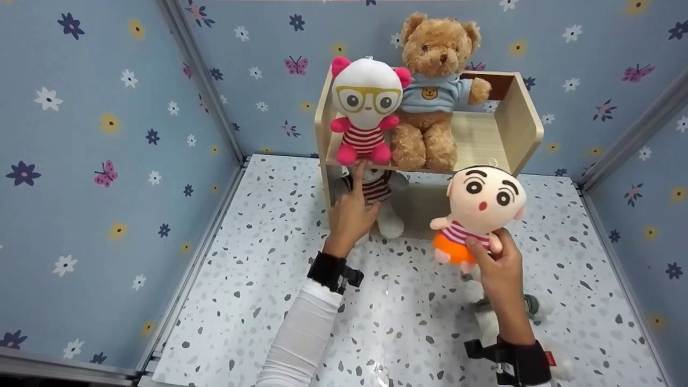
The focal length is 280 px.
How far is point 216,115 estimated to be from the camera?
887 mm

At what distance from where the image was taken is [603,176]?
88.9 cm

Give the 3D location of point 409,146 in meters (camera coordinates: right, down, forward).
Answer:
(0.109, -0.097, 0.539)

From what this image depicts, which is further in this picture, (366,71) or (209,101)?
(209,101)

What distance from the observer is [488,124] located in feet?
2.179

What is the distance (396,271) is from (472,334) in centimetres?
22.4

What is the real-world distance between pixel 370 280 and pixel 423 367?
0.225 meters

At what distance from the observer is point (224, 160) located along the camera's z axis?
981 millimetres

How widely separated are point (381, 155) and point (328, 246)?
20.8 cm

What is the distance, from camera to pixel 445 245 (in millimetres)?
492

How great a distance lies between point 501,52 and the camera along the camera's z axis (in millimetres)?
685

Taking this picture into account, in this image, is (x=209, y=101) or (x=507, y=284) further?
(x=209, y=101)

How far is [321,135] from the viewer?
1.790 feet

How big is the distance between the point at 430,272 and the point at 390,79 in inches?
19.89

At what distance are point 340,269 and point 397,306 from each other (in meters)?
0.278

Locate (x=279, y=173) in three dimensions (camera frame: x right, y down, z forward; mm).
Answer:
(-251, -81, 973)

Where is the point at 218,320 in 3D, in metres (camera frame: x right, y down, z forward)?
(-0.324, 0.301, 0.687)

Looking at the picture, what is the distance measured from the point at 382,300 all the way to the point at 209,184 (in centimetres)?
64.6

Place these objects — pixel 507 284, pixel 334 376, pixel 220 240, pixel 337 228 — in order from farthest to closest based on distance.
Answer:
pixel 220 240 > pixel 334 376 > pixel 337 228 > pixel 507 284

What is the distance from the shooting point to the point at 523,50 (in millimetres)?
670

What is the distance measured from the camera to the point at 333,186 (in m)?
0.754

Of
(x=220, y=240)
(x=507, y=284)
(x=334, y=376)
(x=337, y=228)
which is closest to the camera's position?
(x=507, y=284)

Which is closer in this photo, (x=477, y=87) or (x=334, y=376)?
(x=477, y=87)
